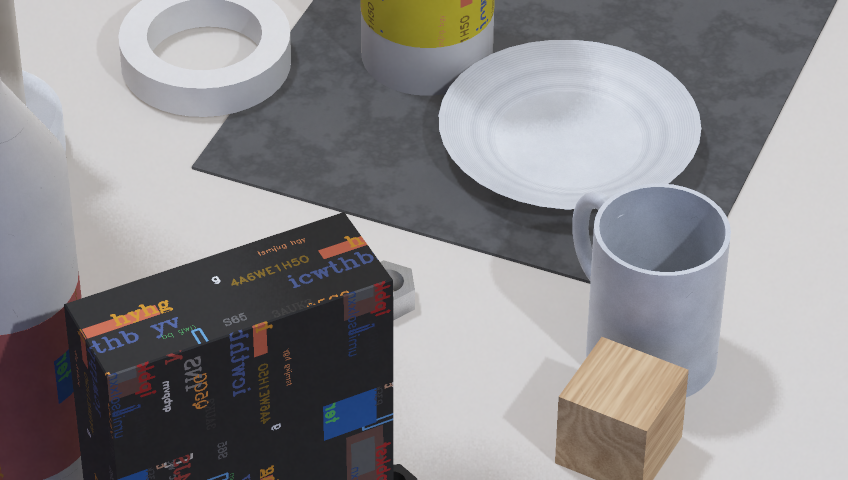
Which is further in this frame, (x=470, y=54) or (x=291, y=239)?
(x=470, y=54)

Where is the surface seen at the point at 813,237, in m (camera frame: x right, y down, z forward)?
(0.243, -0.002, 1.756)

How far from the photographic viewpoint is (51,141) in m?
1.44

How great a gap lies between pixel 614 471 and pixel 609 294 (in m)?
0.10

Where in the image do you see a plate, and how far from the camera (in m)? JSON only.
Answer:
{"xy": [568, 122], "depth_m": 1.826}

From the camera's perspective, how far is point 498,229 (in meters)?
1.76

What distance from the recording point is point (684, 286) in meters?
1.59

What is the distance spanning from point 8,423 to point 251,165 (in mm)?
341

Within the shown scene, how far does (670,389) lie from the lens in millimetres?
1582

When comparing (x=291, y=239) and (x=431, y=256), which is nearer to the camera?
(x=291, y=239)

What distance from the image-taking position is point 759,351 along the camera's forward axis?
5.518 ft

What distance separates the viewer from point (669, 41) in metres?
1.90

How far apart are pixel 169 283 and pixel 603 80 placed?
0.51 meters

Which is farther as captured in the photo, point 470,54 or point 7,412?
point 470,54

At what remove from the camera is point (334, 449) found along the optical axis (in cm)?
149.2

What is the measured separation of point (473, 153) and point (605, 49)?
0.13m

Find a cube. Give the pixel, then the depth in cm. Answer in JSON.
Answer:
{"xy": [620, 414], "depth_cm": 156.7}

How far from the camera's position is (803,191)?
1788 millimetres

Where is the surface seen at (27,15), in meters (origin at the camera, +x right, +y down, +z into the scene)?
(-0.269, -0.153, 1.916)
